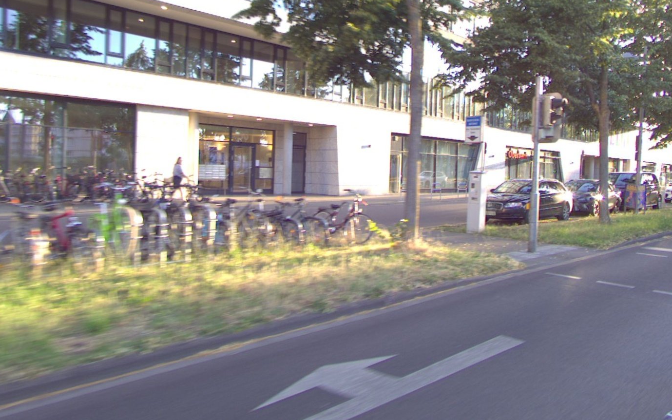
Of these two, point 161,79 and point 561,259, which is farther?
point 161,79

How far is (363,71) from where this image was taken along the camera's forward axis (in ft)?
35.1

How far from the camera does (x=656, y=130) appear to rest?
24.0 m

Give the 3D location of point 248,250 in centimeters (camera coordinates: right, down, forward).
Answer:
(-143, 62, 784)

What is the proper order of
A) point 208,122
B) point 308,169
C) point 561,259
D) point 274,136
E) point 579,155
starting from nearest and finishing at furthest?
point 561,259
point 208,122
point 274,136
point 308,169
point 579,155

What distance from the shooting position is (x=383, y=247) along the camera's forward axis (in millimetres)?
8683

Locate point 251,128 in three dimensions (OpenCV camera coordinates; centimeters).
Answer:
(-445, -410, 2483)

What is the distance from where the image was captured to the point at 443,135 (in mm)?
32315

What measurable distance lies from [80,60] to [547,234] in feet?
52.0

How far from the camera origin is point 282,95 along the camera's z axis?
2252 centimetres

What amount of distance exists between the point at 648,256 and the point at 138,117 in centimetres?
1647

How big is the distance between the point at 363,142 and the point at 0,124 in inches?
679

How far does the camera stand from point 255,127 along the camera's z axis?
2439 centimetres

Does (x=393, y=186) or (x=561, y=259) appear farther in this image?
(x=393, y=186)

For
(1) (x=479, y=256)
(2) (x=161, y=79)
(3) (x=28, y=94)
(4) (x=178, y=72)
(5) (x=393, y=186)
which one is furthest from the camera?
(5) (x=393, y=186)

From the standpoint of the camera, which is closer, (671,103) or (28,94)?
(28,94)

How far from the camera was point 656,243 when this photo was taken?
39.4 ft

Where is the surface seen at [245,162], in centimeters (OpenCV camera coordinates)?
(-462, -236, 2424)

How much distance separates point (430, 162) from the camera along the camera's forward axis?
32450mm

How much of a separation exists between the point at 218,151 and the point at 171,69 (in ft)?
31.0

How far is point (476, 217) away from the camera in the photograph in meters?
13.6

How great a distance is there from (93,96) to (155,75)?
2.54 metres

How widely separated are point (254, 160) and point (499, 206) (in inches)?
514
